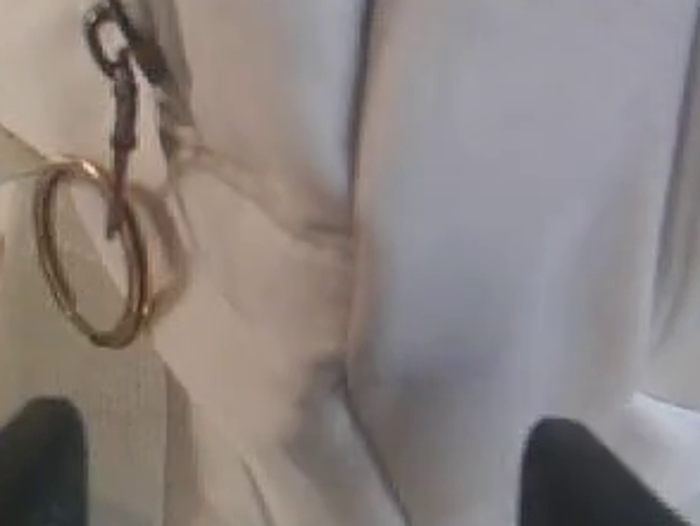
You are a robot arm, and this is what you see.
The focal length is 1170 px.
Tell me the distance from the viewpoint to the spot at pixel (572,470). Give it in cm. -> 10.6 cm
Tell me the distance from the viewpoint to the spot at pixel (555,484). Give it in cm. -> 10.6 cm
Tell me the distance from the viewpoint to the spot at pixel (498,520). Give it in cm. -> 18.6 cm
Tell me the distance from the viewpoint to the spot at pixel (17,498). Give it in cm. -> 9.5 cm
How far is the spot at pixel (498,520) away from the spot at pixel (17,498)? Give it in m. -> 0.106 m
